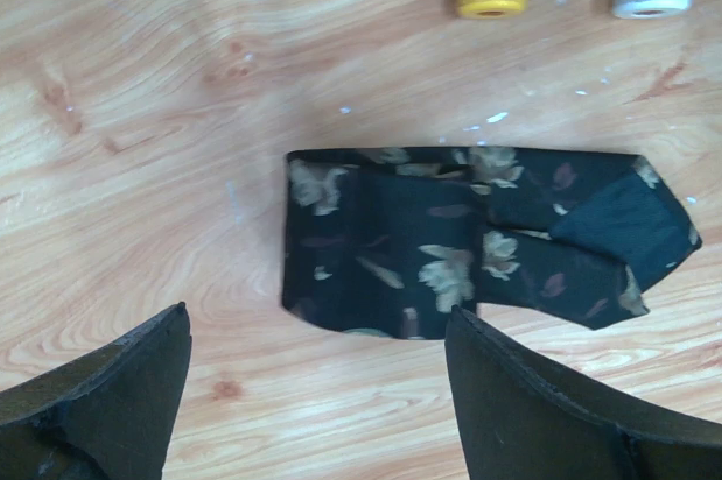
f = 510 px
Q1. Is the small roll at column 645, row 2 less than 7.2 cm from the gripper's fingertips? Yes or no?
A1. no

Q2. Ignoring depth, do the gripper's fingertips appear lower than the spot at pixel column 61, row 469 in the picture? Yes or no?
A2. no

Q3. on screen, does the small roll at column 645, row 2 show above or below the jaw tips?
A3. above

